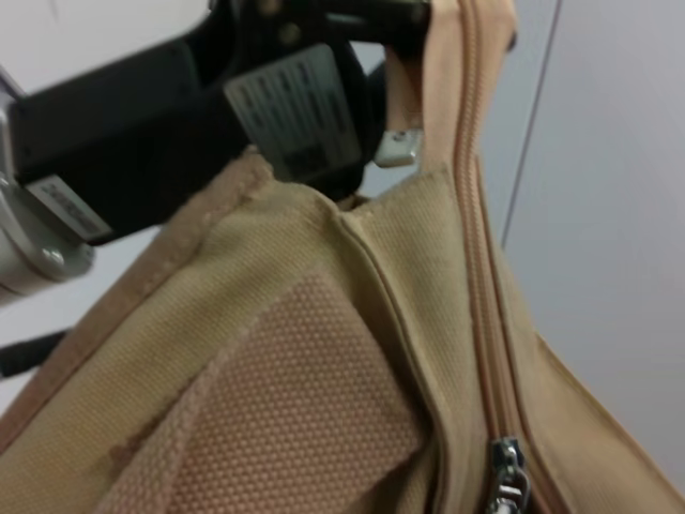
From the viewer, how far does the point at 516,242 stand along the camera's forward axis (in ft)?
1.705

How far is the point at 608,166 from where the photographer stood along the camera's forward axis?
483 millimetres

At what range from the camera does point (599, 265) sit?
1.583 ft

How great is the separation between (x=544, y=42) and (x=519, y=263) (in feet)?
0.577

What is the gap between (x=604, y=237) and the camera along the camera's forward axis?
48.2 centimetres

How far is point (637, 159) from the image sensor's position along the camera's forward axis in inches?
18.61

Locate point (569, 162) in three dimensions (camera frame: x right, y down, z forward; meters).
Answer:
(0.169, -0.074, 0.499)

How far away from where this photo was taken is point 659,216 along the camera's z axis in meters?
0.462

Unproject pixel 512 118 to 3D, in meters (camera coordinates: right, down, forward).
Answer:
(0.132, -0.114, 0.527)

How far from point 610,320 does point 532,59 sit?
0.213m

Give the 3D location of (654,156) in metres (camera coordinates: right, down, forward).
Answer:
(0.217, -0.073, 0.466)

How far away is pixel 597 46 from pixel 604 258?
0.160 metres

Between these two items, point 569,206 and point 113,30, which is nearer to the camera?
point 569,206

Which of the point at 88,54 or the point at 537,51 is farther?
the point at 88,54

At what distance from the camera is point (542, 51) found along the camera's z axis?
0.516 m

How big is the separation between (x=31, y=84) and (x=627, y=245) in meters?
0.541

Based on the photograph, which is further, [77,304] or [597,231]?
[77,304]

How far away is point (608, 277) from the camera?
47.9 centimetres

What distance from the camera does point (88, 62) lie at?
0.648 m

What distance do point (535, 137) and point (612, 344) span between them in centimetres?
16.9

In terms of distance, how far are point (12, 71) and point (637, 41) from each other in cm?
53.2
